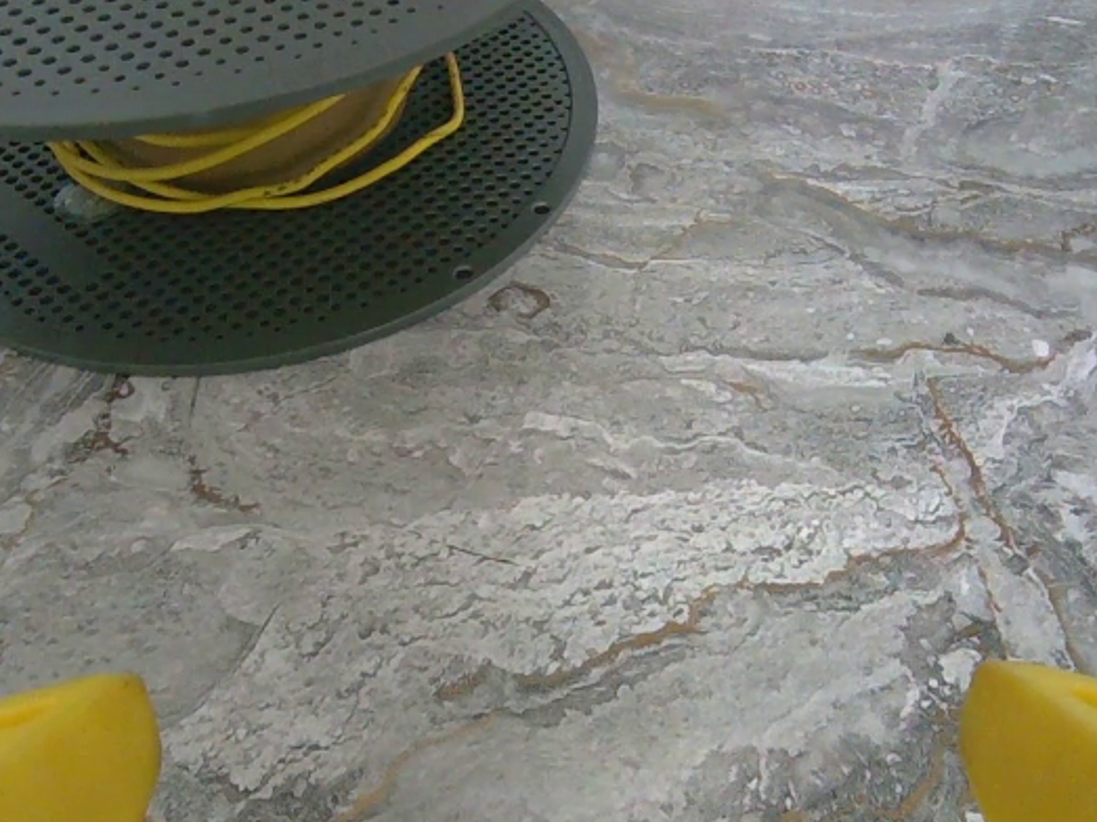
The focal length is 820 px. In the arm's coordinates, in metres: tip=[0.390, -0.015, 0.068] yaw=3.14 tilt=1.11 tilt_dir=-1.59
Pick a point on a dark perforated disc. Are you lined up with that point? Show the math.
Dark perforated disc: pixel (133, 292)
Going straight down, the gripper lands at: (556, 810)
Error right in the image ≈ -0.099 m
Error up in the image ≈ 0.112 m
Image right, in the arm's axes = (cos(yaw), sin(yaw)) = (cos(3.14), sin(3.14)) = (-1.000, 0.002)
Image up, in the arm's axes = (-sin(yaw), cos(yaw)) = (-0.002, -1.000)
Move = error right × image right + error up × image up = -0.099 × (-1.000, 0.002) + 0.112 × (-0.002, -1.000) = (0.099, -0.112) m
New position = tip + move = (0.390, -0.015) + (0.099, -0.112) = (0.489, -0.127) m
Distance to move = √(0.099² + (-0.112)²) = 0.149 m
Lined up (within 0.02 m)? 0.149 ≥ 0.02, so no
